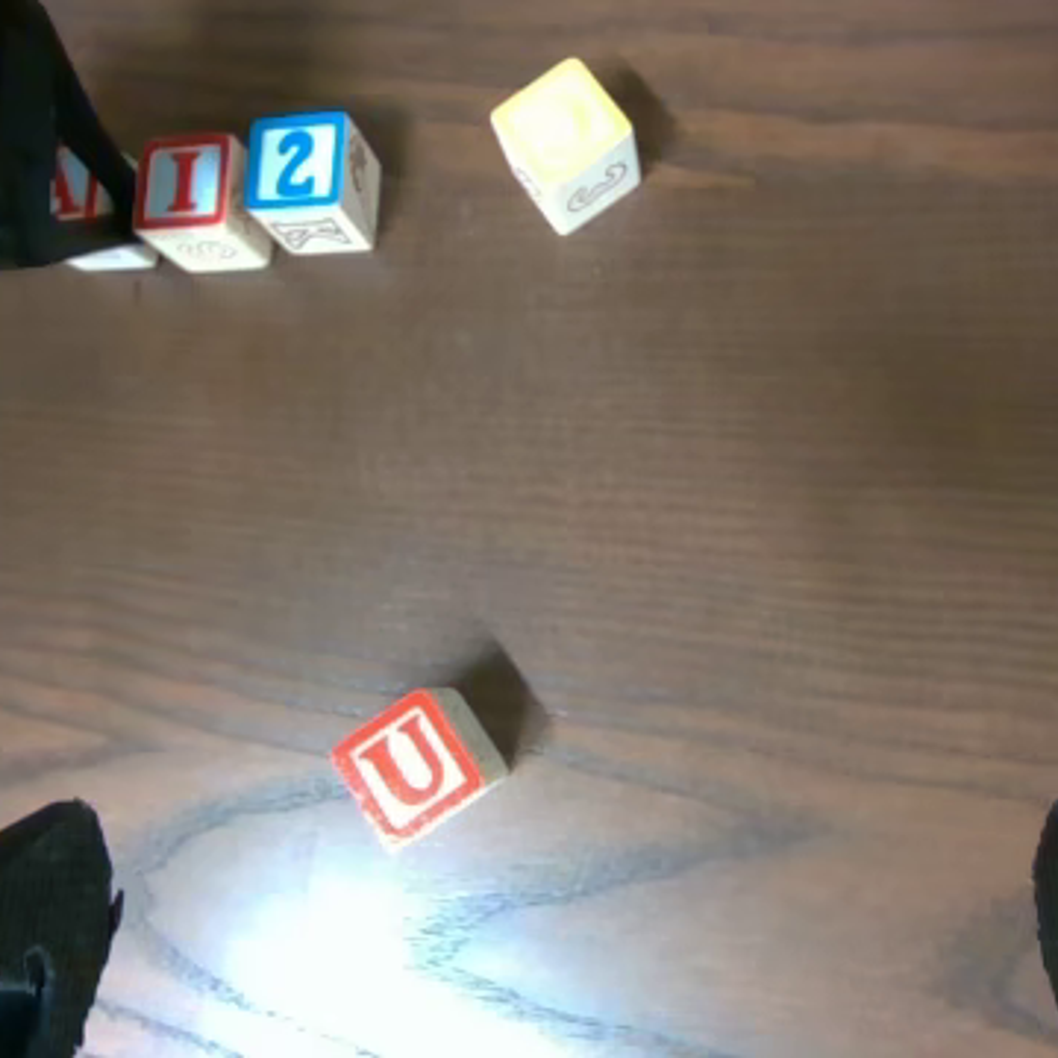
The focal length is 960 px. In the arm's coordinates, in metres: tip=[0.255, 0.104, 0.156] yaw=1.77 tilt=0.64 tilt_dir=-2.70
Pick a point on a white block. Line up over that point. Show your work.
White block: at (192, 221)
Spot straight below the gripper: (668, 773)
Gap right in the picture ≈ -0.132 m
Gap up in the picture ≈ 0.153 m
Picture right, in the arm's axes = (cos(yaw), sin(yaw)) = (cos(1.77), sin(1.77)) = (-0.198, 0.980)
Picture up, in the arm's axes = (-sin(yaw), cos(yaw)) = (-0.980, -0.198)
Move = gap right · picture right + gap up · picture up = -0.132 · (-0.198, 0.980) + 0.153 · (-0.980, -0.198) = (-0.124, -0.160) m
Target = tip + move = (0.255, 0.104) + (-0.124, -0.160) = (0.131, -0.056) m
Length of the move = √((-0.124)² + (-0.160)²) = 0.202 m
Lined up already (within 0.02 m)? 0.202 ≥ 0.02, so no
